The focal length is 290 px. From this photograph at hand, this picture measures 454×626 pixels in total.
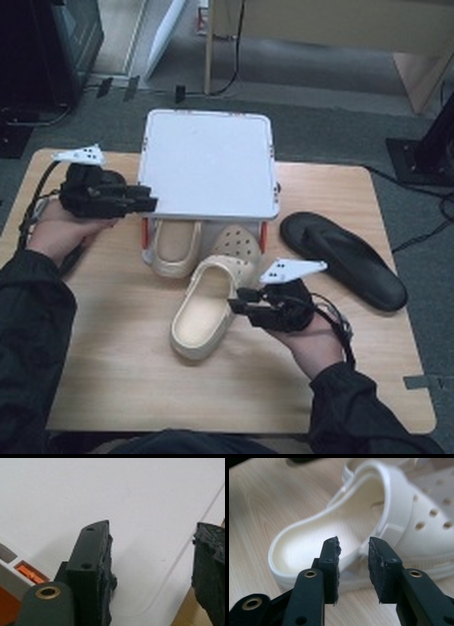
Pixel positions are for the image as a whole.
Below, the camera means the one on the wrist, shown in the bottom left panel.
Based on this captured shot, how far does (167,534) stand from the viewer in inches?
5.52

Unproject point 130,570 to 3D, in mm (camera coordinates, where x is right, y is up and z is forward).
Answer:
(7, -12, 120)

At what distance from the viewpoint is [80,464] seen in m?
0.162

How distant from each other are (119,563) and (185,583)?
0.027 meters

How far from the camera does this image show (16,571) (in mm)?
100

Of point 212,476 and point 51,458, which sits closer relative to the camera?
point 51,458

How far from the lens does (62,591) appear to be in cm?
7.1

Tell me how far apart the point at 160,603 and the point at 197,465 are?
12.1 cm

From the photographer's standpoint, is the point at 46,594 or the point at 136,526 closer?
the point at 46,594

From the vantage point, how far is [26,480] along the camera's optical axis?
14.2 centimetres

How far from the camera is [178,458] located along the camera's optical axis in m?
0.196

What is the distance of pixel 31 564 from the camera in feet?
0.326

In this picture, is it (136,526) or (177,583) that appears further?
(136,526)

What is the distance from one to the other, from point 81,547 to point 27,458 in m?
0.090

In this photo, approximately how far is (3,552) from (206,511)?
10.9 cm

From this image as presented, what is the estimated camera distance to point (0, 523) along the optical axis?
0.121 m

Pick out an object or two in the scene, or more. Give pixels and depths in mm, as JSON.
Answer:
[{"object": "white lid", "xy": [40, 462], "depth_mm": 154}]

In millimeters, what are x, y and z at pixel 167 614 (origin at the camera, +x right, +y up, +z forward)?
(19, -25, 100)
